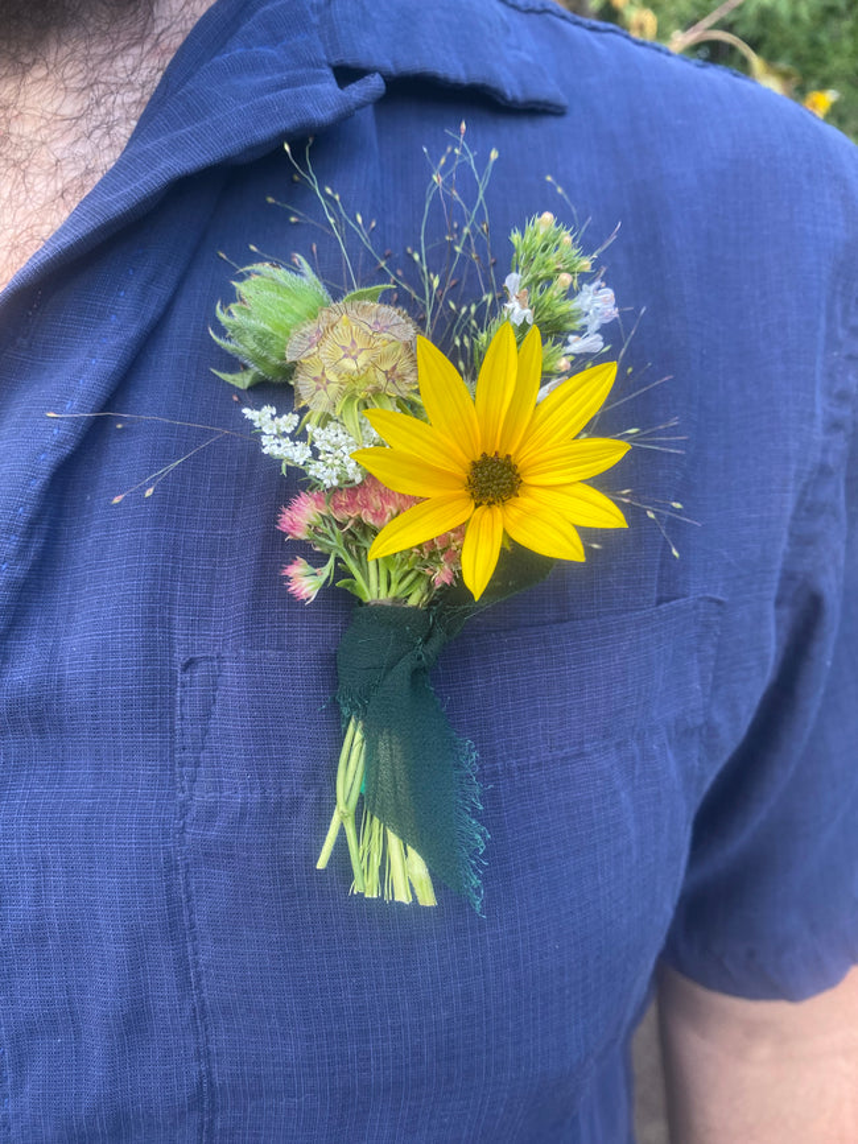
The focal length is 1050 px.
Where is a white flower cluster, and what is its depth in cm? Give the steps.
Position in the image: (312, 450)
Opposite edges: (242, 412), (364, 474)
Apparent span = sqrt((364 - 242)^2 + (474 - 412)^2) = 137 px
True span ≈ 3.1 cm
Distance = focal length * true span / apparent span = 1050 * 3.1 / 137 = 23.8 cm
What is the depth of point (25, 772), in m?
0.274
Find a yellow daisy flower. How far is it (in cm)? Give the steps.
Position in the image: (495, 457)
Opposite edges: (384, 483), (622, 441)
Apparent span = sqrt((622 - 384)^2 + (483 - 441)^2) = 242 px
True span ≈ 5.1 cm
Distance = focal length * true span / apparent span = 1050 * 5.1 / 242 = 22.1 cm
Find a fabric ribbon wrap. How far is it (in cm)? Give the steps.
Position in the image: (419, 723)
Opposite edges: (419, 610), (434, 874)
Apparent span = sqrt((434 - 419)^2 + (874 - 610)^2) = 264 px
True span ≈ 6.3 cm
Distance = focal length * true span / apparent span = 1050 * 6.3 / 264 = 25.1 cm
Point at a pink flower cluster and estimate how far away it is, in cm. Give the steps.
Position in the image: (350, 513)
Opposite edges: (277, 525), (462, 539)
Apparent span = sqrt((462 - 277)^2 + (539 - 525)^2) = 186 px
True span ≈ 4.3 cm
Distance = focal length * true span / apparent span = 1050 * 4.3 / 186 = 24.3 cm
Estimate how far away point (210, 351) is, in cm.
29.0
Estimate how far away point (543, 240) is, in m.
0.239
